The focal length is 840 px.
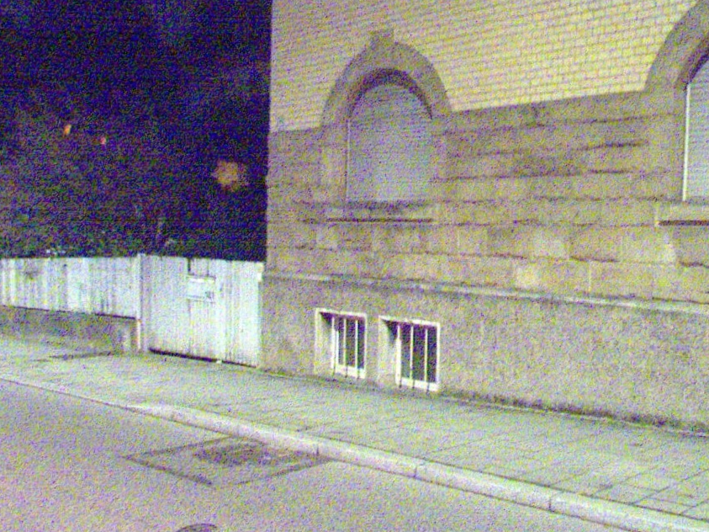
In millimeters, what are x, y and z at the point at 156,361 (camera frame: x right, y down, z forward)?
(-2895, 1396, 13442)

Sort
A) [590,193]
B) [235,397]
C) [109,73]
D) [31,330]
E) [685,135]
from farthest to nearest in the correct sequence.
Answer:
[109,73] > [31,330] > [235,397] > [590,193] > [685,135]

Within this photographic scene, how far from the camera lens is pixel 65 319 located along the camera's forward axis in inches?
636

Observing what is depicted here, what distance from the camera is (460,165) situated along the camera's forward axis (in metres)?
8.53

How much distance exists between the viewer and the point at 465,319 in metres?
8.43

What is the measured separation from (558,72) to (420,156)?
86.1 inches

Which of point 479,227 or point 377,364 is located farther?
point 377,364

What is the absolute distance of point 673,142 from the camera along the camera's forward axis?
663cm

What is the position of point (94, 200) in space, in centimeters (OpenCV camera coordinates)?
(-523, -131, 1860)

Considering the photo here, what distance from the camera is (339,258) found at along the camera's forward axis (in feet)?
33.3

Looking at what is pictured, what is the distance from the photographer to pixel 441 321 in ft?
28.5

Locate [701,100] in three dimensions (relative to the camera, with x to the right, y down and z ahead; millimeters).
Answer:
(2883, -1353, 6637)

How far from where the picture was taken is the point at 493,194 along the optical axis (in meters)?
8.21

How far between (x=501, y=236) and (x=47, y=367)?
7.97m

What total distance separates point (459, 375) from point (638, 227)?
2.49m

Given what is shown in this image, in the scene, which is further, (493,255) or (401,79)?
(401,79)

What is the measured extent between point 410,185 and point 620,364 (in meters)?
3.43

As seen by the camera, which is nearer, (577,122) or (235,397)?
(577,122)

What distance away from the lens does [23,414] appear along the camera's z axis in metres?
9.35

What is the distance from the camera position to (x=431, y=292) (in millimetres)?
8819

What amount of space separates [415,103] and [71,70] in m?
36.7

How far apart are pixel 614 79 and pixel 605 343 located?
7.41ft

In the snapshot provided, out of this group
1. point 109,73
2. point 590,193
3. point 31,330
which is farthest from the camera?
point 109,73
